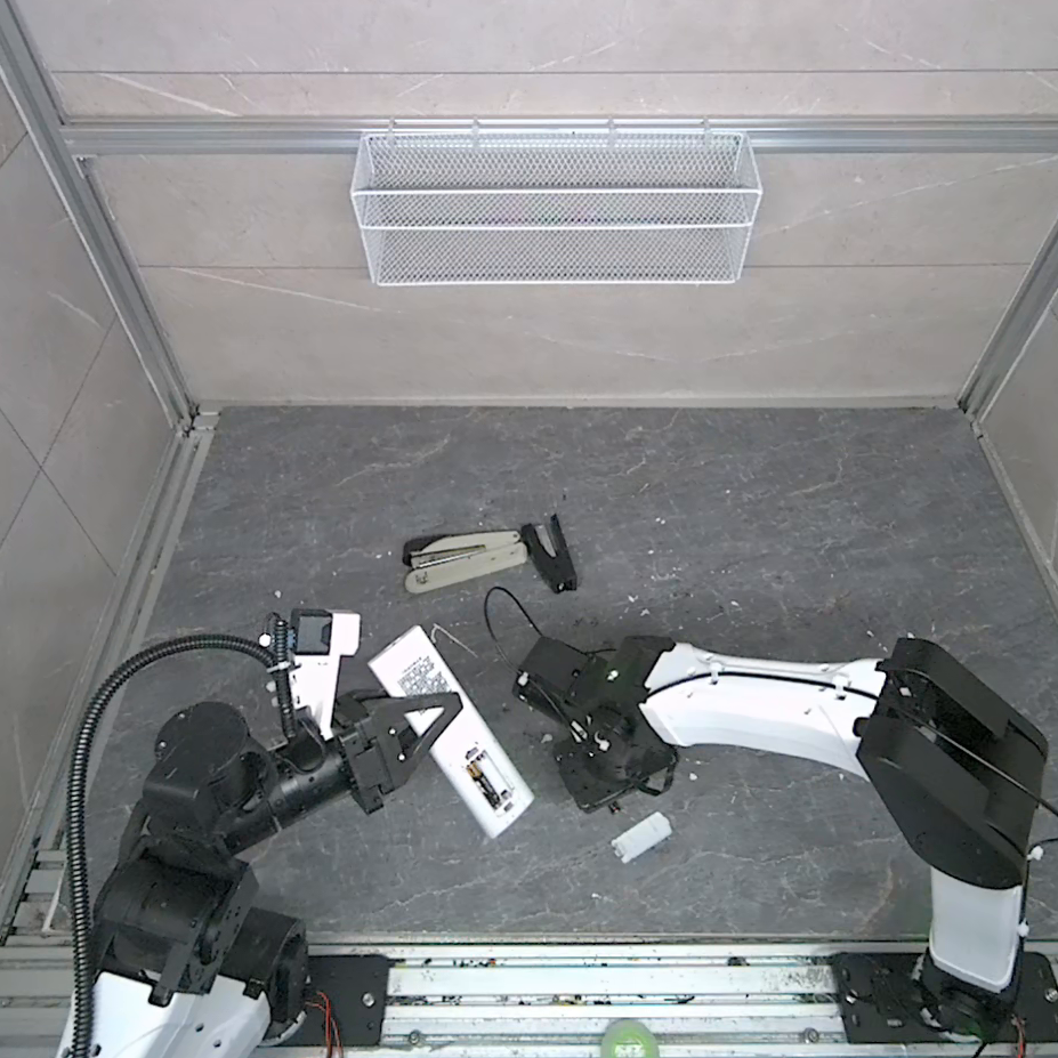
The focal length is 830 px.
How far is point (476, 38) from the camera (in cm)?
86.8
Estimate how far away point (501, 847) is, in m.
0.83
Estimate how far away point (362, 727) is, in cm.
59.9
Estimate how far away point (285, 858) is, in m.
0.83
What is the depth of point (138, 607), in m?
1.04
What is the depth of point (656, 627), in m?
1.00
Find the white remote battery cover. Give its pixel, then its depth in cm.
(645, 834), 84.6 cm
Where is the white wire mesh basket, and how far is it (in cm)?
(423, 219), 89.8 cm
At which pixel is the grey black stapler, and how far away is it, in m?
(436, 559), 1.036 m
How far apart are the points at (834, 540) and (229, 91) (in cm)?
89.6
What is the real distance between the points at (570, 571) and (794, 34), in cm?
63.7
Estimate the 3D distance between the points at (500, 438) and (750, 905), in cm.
66.2
